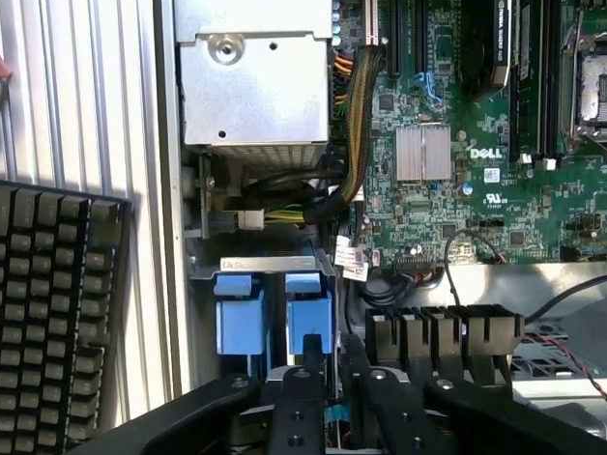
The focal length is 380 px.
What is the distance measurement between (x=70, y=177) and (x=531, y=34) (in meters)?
0.400

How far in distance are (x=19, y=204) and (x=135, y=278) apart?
0.107 meters

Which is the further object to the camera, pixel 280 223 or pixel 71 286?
pixel 71 286

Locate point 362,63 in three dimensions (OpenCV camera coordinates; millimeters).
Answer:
(36, -99, 229)

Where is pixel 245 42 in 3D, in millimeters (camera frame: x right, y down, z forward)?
(-25, -79, 162)

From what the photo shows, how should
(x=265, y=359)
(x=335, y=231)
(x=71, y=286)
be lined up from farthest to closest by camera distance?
(x=71, y=286) > (x=335, y=231) > (x=265, y=359)

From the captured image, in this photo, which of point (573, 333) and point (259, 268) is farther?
point (573, 333)

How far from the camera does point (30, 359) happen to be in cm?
30.7

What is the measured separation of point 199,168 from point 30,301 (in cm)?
22.5

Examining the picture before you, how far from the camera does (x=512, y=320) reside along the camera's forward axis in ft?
0.816

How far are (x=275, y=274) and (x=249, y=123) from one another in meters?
0.077

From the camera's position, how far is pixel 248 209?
237mm

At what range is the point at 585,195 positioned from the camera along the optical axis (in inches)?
12.58

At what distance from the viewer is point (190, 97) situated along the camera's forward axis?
0.536ft

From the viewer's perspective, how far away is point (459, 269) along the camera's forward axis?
331mm

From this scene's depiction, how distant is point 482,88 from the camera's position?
259 mm

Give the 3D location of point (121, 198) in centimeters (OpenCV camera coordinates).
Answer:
(-15.3, -2.4, 31.8)

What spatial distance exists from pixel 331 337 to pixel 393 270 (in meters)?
0.146

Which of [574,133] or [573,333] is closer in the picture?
[573,333]

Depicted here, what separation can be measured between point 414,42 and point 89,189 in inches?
11.94

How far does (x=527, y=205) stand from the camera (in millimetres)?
319

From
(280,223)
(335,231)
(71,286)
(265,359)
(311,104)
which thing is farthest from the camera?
(71,286)

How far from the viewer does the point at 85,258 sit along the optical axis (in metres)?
0.302
